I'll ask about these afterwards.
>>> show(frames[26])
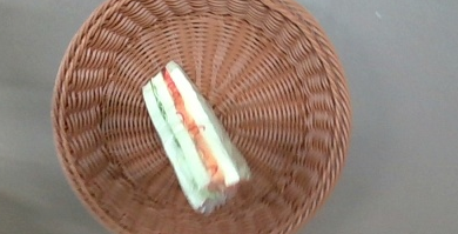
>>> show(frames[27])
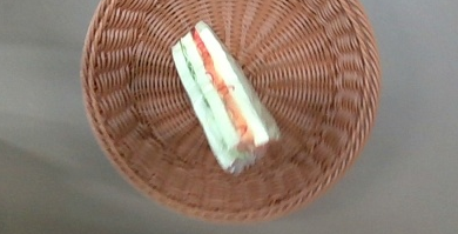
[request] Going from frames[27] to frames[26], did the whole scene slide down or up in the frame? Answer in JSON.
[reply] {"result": "down"}
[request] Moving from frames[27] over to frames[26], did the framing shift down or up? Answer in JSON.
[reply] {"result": "up"}
